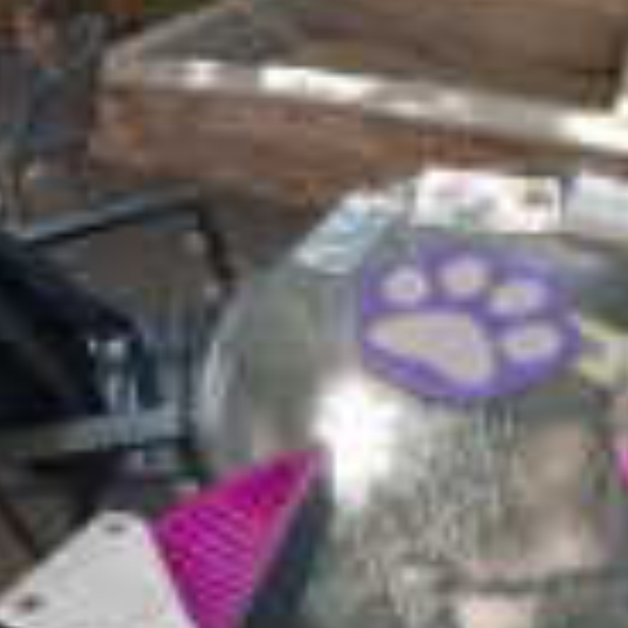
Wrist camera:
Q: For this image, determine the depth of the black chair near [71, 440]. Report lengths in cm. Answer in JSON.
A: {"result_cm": 73.3}
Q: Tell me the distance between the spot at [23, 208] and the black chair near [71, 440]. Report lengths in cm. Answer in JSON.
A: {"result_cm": 156.9}
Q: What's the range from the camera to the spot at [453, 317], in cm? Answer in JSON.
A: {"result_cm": 66.9}
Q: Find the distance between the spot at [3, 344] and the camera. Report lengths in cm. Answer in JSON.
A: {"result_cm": 79.5}
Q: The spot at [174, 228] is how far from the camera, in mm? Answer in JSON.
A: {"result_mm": 2277}
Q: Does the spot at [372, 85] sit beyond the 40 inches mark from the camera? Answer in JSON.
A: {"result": true}
